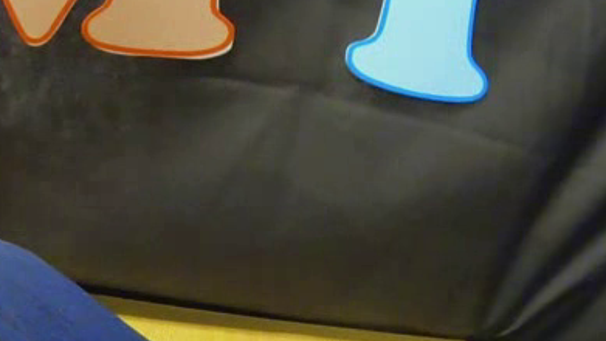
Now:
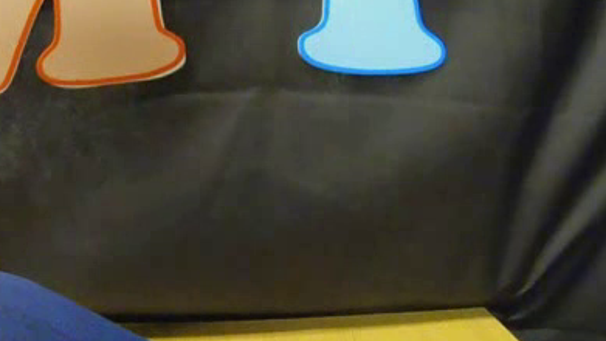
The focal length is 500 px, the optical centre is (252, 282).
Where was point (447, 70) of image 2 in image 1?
[484, 105]
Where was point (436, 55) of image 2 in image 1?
[477, 87]
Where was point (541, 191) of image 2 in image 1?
[546, 237]
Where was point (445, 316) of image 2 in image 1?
out of view
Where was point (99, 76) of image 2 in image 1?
[142, 46]
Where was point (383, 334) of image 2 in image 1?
out of view
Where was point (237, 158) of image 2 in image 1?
[260, 154]
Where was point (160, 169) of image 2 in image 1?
[181, 151]
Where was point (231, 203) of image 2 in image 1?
[244, 197]
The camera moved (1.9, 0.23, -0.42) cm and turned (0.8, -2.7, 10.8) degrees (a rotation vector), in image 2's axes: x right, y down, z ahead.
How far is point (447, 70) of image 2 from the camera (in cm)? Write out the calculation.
In image 1: (484, 105)
Lens distortion: too large to triangulate
Depth by eye ≈ 48.9 cm
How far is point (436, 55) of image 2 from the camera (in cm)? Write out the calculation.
In image 1: (477, 87)
Lens distortion: too large to triangulate
Depth by eye ≈ 48.2 cm
